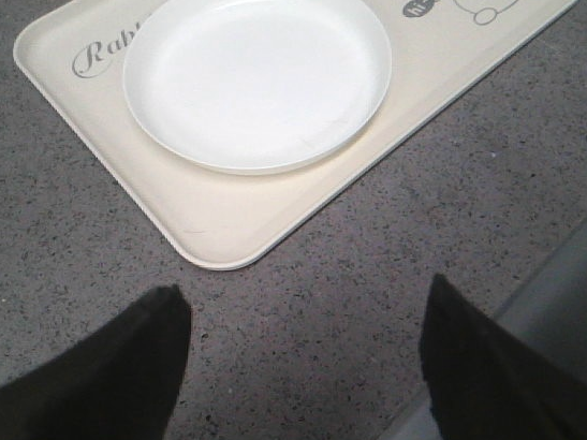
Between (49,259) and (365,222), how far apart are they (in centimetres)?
19.0

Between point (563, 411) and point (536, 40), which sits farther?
point (536, 40)

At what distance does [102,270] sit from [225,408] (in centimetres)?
11.0

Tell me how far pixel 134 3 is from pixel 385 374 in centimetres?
34.2

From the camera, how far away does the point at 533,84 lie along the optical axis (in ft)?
1.195

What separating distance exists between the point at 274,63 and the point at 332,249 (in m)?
0.152

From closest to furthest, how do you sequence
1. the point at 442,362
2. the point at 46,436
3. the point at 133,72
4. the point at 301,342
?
the point at 46,436, the point at 442,362, the point at 301,342, the point at 133,72

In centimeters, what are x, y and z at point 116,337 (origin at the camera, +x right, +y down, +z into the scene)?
(-3.0, 2.0, 9.1)

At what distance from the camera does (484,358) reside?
89 millimetres

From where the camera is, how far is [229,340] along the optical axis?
290mm

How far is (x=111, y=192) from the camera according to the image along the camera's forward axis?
0.340m

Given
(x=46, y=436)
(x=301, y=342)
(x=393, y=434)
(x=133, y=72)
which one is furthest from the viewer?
(x=133, y=72)

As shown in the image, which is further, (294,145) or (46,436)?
(294,145)

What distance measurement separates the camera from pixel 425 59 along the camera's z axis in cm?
37.8

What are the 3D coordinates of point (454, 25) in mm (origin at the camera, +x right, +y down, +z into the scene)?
(122, -147, 393)

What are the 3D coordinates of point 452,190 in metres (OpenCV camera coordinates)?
(0.099, -0.018, 0.327)

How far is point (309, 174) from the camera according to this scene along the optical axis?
0.336 m

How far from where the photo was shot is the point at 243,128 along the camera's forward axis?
353mm

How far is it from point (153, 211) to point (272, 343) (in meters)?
0.110

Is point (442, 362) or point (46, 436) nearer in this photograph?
point (46, 436)

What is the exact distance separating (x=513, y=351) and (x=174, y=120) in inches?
12.19

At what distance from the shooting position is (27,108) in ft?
1.243

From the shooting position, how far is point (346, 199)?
1.076ft
